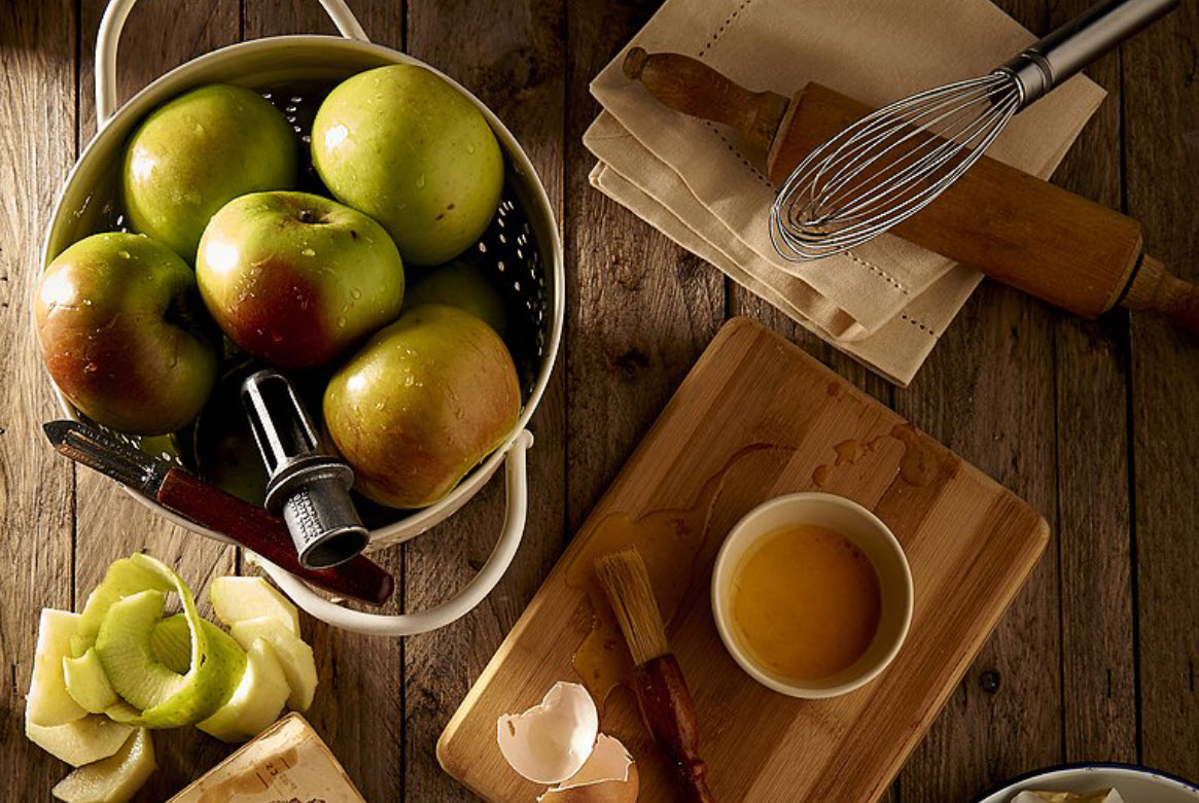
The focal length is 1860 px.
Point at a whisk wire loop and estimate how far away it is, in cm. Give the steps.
Position in the image: (887, 166)
Opposite edges: (772, 242), (1017, 81)
Apparent size = √((1017 − 772)² + (242 − 81)²) = 293 px
Physical size ≈ 13.1 cm
Depth = focal length × physical size / apparent size = 1860 × 13.1 / 293 = 83.2 cm
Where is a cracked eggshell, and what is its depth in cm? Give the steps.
Position in the image: (551, 735)
Opposite edges: (510, 766), (594, 701)
Apparent size = √((594 − 510)² + (766 − 701)²) = 106 px
Physical size ≈ 4.5 cm
Depth = focal length × physical size / apparent size = 1860 × 4.5 / 106 = 79.0 cm
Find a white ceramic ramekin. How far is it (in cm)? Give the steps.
Position in the image: (864, 540)
Opposite edges: (750, 512), (890, 661)
Apparent size = √((890 − 750)² + (661 − 512)²) = 204 px
Physical size ≈ 9.0 cm
Depth = focal length × physical size / apparent size = 1860 × 9.0 / 204 = 82.1 cm
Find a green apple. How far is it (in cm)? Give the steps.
Position in the image: (296, 276)
Opposite edges: (196, 262), (401, 292)
Apparent size = √((401 − 196)² + (292 − 262)²) = 207 px
Physical size ≈ 7.7 cm
Depth = focal length × physical size / apparent size = 1860 × 7.7 / 207 = 69.2 cm
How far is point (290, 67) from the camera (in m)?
0.759
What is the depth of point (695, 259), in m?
0.885
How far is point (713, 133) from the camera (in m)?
0.864
